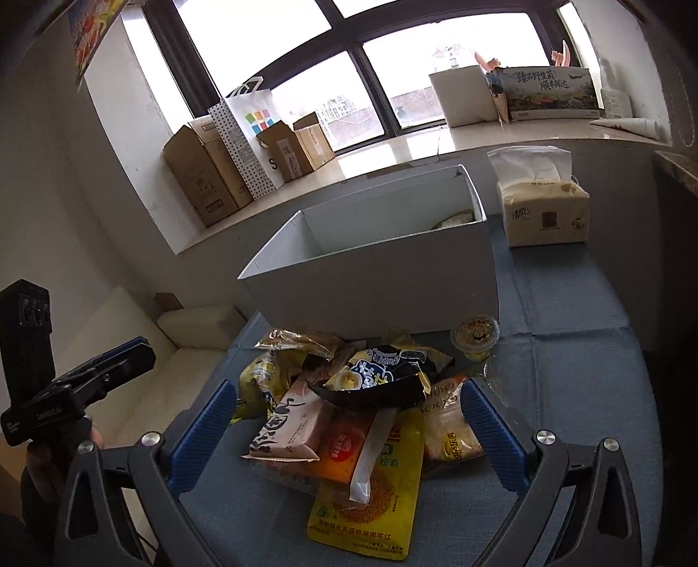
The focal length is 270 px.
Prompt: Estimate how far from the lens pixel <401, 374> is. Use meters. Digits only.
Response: 0.199

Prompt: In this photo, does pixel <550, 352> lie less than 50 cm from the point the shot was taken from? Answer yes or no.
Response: yes

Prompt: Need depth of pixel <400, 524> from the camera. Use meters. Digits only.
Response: 0.130

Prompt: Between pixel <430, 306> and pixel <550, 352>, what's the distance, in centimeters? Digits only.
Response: 13.3

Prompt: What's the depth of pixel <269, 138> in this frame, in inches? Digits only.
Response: 31.3

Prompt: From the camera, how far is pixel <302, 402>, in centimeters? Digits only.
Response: 22.1

